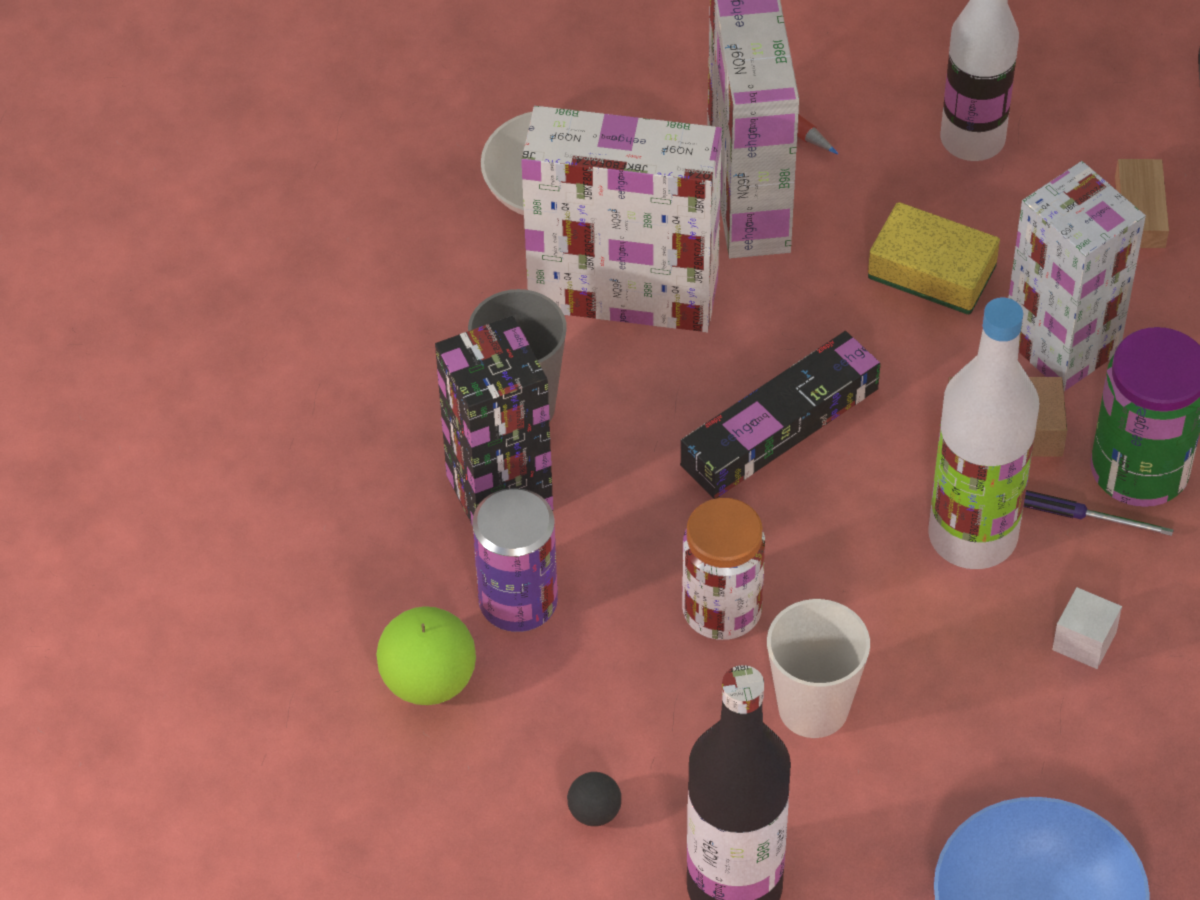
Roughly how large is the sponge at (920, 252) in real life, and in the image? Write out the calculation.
Actual size ≈ 10.5 cm
Endpoints: (877, 237), (989, 278)
Size in pixels = sqrt((989 - 877)^2 + (278 - 237)^2) = 119 px
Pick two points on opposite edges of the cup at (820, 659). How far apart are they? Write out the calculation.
Actual size ≈ 11.2 cm
Endpoints: (810, 600), (834, 732)
Size in pixels = sqrt((834 - 810)^2 + (732 - 600)^2) = 134 px
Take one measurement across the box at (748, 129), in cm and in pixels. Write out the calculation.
Actual size ≈ 6.5 cm
Endpoints: (722, 129), (796, 129)
Size in pixels = 796 - 722 = 74 px
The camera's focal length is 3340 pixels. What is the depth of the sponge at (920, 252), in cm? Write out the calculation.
Distance from the camera = focal length * actual size / size in pixels = 3340 * 10.5 / 119 = 294.7 cm
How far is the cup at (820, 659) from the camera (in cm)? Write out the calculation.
Distance from the camera = focal length * actual size / size in pixels = 3340 * 11.2 / 134 = 279.2 cm
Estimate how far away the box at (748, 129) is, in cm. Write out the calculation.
Distance from the camera = focal length * actual size / size in pixels = 3340 * 6.5 / 74 = 293.4 cm
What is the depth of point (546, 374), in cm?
281.0
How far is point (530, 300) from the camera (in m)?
2.83
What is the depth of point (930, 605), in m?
2.78
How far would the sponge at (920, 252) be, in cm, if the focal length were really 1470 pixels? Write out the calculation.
Distance from the camera = focal length * actual size / size in pixels = 1470 * 10.5 / 119 = 129.7 cm
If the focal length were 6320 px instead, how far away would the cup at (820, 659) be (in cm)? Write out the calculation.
Distance from the camera = focal length * actual size / size in pixels = 6320 * 11.2 / 134 = 528.2 cm
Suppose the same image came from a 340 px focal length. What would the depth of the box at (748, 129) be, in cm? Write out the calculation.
Distance from the camera = focal length * actual size / size in pixels = 340 * 6.5 / 74 = 29.9 cm
